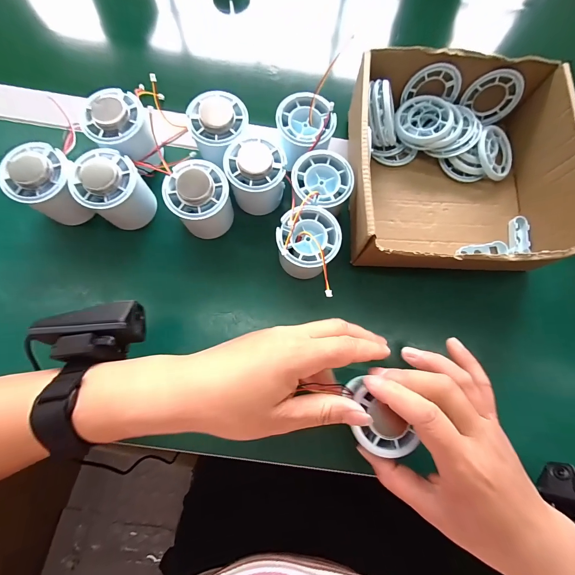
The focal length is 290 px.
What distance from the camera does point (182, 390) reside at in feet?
0.603

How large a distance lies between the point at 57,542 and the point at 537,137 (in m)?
1.358

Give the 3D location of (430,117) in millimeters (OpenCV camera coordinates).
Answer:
(156, -185, 323)

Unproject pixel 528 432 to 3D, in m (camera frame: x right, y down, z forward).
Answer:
(0.335, 0.201, 0.395)

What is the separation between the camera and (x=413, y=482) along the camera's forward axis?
203 mm

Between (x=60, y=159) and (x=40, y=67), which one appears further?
(x=40, y=67)

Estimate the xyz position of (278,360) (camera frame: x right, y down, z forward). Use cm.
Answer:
(-0.6, 4.7, 18.4)

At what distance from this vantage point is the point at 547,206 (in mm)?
283

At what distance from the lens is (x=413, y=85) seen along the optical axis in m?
0.305

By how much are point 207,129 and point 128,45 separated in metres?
1.009

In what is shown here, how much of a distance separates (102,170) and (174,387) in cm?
19.1

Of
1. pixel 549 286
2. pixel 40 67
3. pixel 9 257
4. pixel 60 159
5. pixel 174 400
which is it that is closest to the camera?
pixel 174 400

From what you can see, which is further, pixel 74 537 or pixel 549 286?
pixel 74 537

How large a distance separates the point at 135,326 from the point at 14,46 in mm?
2454

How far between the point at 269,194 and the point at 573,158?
0.902ft

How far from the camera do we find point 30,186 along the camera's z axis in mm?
250

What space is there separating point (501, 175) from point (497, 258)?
0.450ft

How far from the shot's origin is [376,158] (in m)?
0.316

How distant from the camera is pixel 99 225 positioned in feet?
0.987

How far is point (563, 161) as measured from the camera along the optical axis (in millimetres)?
270

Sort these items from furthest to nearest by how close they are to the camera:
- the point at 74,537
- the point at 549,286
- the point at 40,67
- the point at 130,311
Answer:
the point at 40,67, the point at 74,537, the point at 549,286, the point at 130,311

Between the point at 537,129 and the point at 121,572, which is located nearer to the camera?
the point at 537,129

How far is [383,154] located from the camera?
316mm
